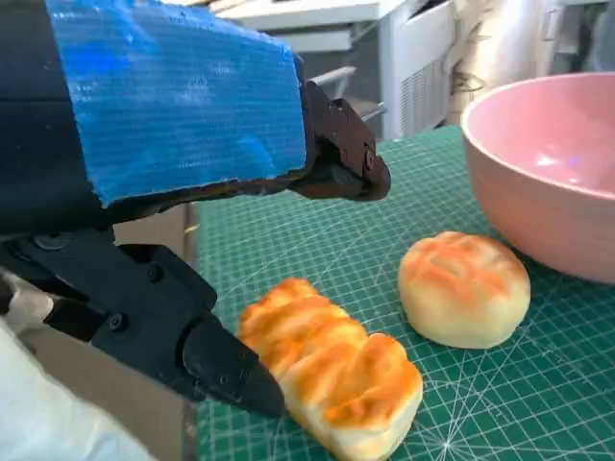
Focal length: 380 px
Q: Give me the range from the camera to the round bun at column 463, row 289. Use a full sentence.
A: The z-distance from the camera to the round bun at column 463, row 289 is 21.1 centimetres.
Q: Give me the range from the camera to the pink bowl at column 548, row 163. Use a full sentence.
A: The z-distance from the camera to the pink bowl at column 548, row 163 is 31.8 centimetres.
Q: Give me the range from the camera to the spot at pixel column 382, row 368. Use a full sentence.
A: The z-distance from the camera to the spot at pixel column 382, row 368 is 16.5 centimetres.
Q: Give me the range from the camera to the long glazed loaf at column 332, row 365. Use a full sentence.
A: The z-distance from the camera to the long glazed loaf at column 332, row 365 is 17.2 centimetres.
